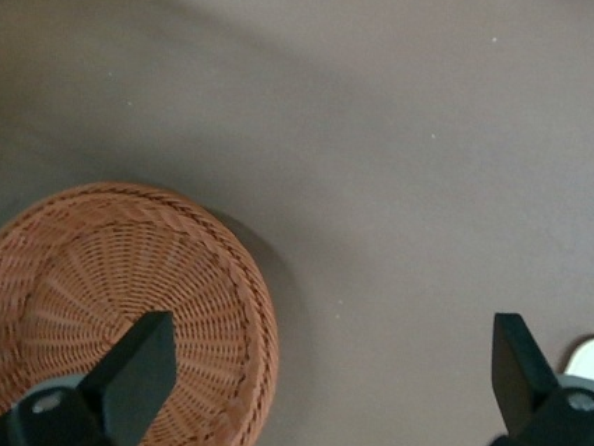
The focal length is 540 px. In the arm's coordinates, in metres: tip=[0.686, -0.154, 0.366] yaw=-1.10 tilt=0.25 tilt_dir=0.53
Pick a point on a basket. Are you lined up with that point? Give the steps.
Basket: at (83, 291)
Where the gripper would land: (370, 232)
Gap right in the image ≈ -0.271 m
Gap up in the image ≈ -0.052 m
Image right, in the arm's axes = (cos(yaw), sin(yaw)) = (cos(-1.10), sin(-1.10)) = (0.454, -0.891)
Image up, in the arm's axes = (-sin(yaw), cos(yaw)) = (0.891, 0.454)
Move = gap right × image right + gap up × image up = -0.271 × (0.454, -0.891) + (-0.052) × (0.891, 0.454) = (-0.169, 0.218) m
Target = tip + move = (0.686, -0.154) + (-0.169, 0.218) = (0.517, 0.064) m
Distance to move = √((-0.169)² + 0.218²) = 0.276 m
Lined up (within 0.02 m)? 0.276 ≥ 0.02, so no
